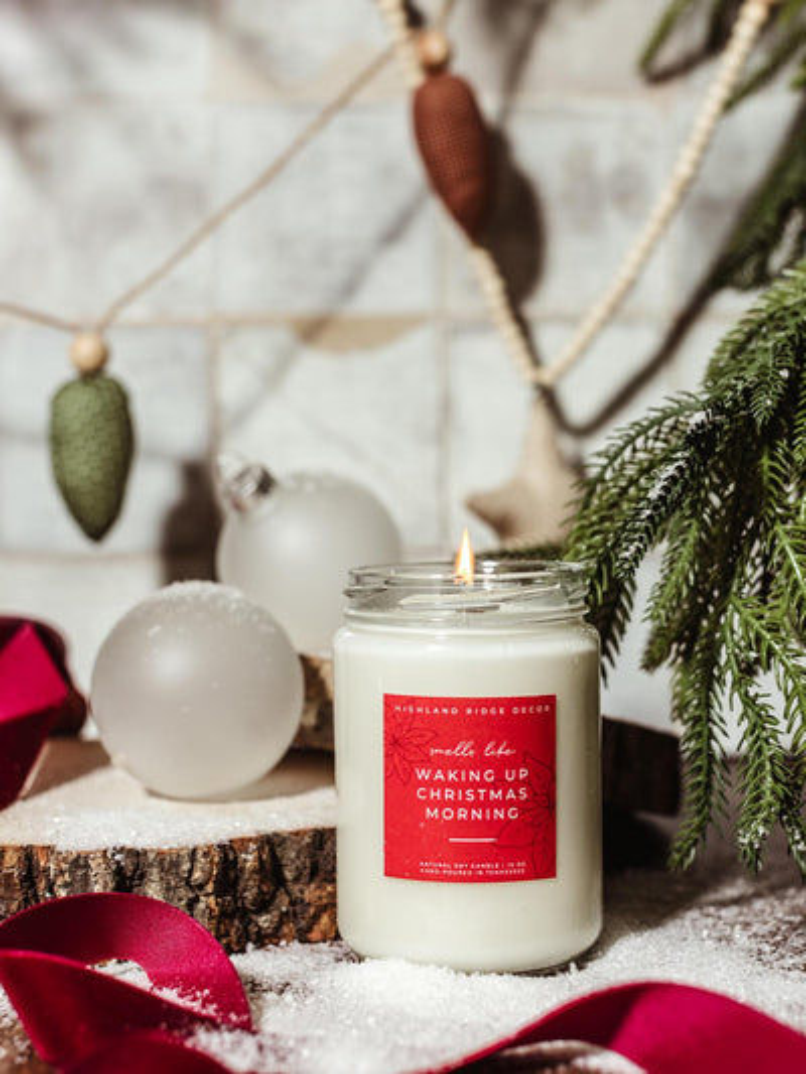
Can you tell me which is farther away, the glass candle jar or the ornament metal cap? Reply in plain English. Ranking the glass candle jar and the ornament metal cap by depth, the farther comes out as the ornament metal cap.
Can you tell me which is farther away, the jar rim or the felt pinecone ornament near (91, 440)? Reply in plain English. Ranking the jar rim and the felt pinecone ornament near (91, 440) by depth, the farther comes out as the felt pinecone ornament.
Can you tell me which is farther away, the frosted white ornament ball near (196, 692) or pixel (57, 357)? Reply in plain English. Ranking the frosted white ornament ball near (196, 692) and pixel (57, 357) by depth, the farther comes out as pixel (57, 357).
Can you tell me which is farther away, pixel (331, 19) or pixel (351, 792)? Reply in plain English. Ranking pixel (331, 19) and pixel (351, 792) by depth, the farther comes out as pixel (331, 19).
I need to know if pixel (464, 585) is closer than 100 centimeters to the camera. Yes.
